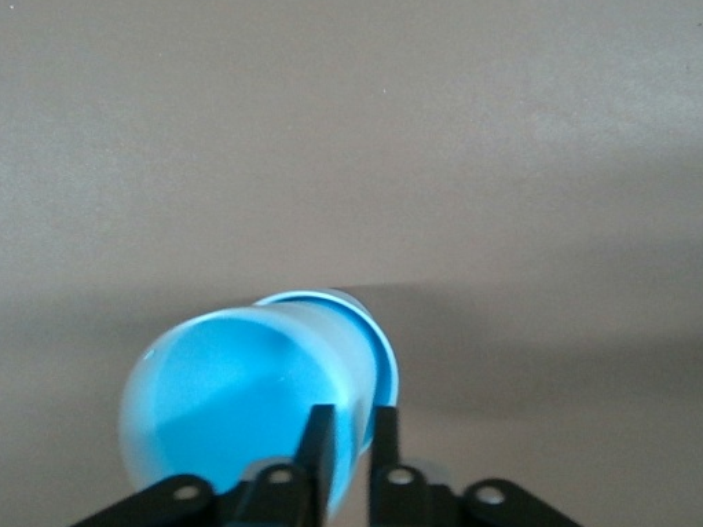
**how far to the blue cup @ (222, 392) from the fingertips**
about 6.2 cm

